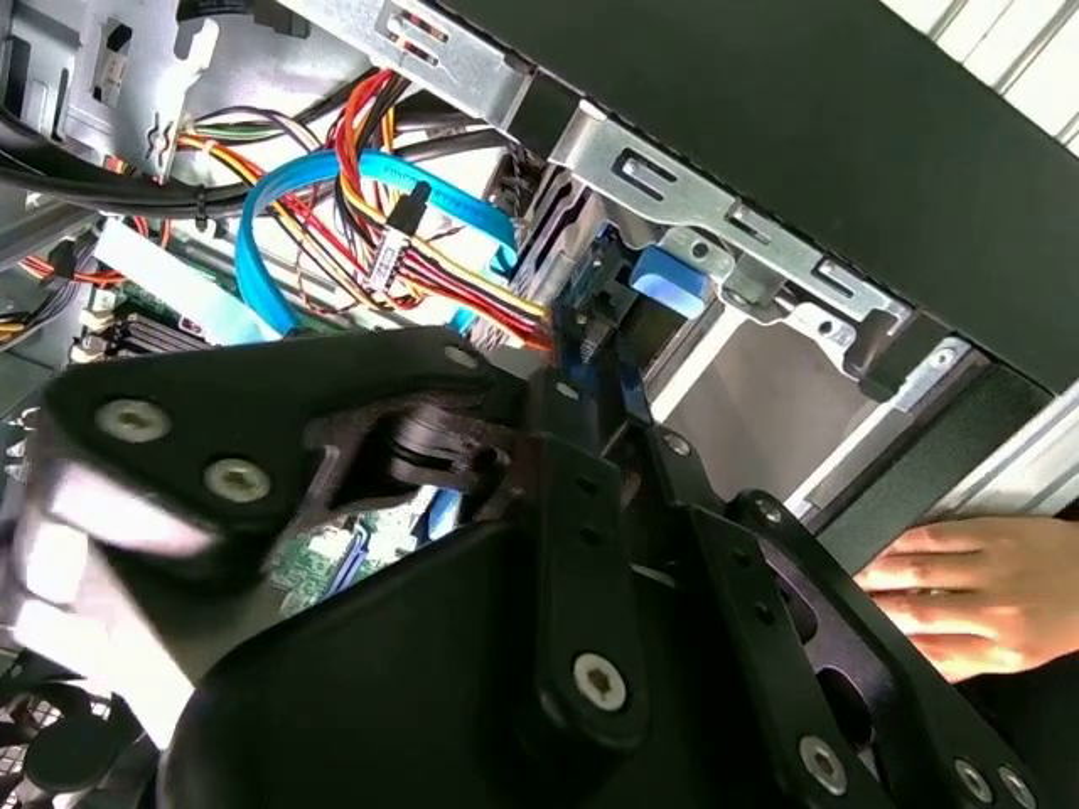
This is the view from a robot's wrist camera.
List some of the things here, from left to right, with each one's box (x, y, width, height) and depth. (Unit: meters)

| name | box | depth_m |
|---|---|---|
| black cable | [0, 108, 246, 111] | 0.187 |
| green circuit board | [116, 265, 225, 69] | 0.298 |
| blue flat cable | [234, 150, 282, 184] | 0.111 |
| black cable | [395, 128, 114, 34] | 0.210 |
| black cable | [396, 99, 88, 34] | 0.207 |
| black cable | [396, 91, 86, 34] | 0.207 |
| blue plastic latch | [631, 246, 79, 73] | 0.140 |

